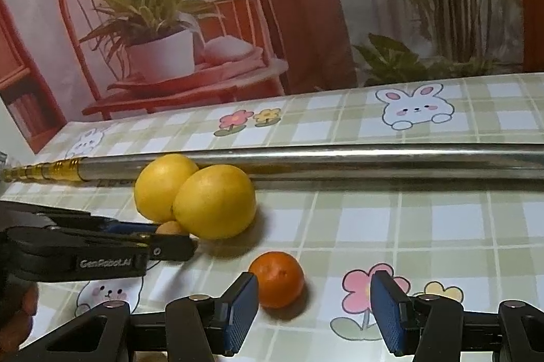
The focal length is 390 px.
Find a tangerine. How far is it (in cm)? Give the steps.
Location: (277, 279)
Edge pixels: (269, 251), (288, 306)
Apparent span = sqrt((288 - 269)^2 + (306 - 251)^2) = 58 px
Real span: about 3.5 cm
Depth = focal length * real span / apparent span = 390 * 3.5 / 58 = 23.5 cm
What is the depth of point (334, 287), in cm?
23.9
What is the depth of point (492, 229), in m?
0.239
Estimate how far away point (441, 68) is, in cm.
59.1
